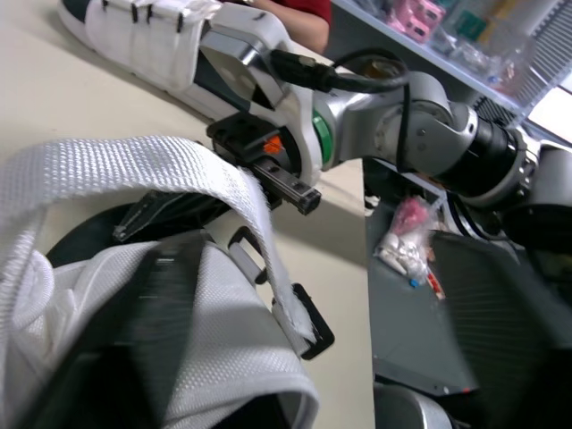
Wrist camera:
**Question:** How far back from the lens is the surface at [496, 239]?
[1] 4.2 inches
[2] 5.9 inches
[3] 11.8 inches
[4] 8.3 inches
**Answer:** 3

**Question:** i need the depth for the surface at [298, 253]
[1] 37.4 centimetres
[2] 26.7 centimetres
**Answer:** 2

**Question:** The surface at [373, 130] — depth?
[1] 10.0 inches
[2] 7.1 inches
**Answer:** 1

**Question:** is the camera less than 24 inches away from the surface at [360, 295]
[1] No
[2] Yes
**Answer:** 2

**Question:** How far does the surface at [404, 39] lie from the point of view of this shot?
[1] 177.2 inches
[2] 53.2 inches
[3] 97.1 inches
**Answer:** 2

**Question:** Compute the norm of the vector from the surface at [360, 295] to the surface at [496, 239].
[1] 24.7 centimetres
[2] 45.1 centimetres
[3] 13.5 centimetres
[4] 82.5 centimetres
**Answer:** 3

